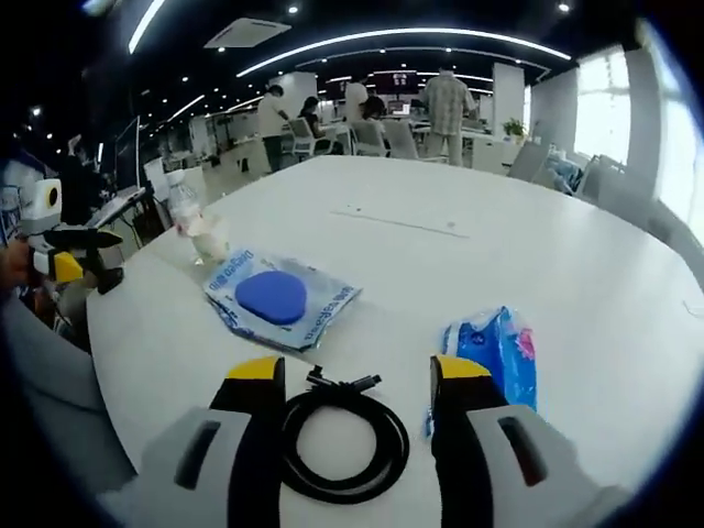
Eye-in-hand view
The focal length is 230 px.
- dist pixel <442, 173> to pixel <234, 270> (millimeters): 732
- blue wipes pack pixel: <497, 353>
